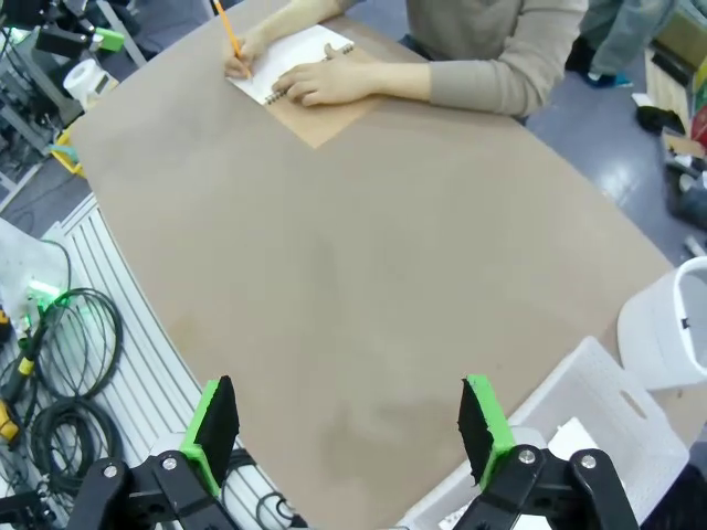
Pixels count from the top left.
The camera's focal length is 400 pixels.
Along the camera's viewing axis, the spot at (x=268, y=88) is sixty-three centimetres out.
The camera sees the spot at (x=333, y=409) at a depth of forty-five centimetres.
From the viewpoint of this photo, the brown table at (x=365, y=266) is fifty-one centimetres away.
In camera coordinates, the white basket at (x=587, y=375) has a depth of forty-two centimetres.
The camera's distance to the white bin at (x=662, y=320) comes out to thirty-four centimetres.
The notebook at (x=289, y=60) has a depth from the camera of sixty-five centimetres.
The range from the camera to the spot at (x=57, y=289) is sixty-eight centimetres.
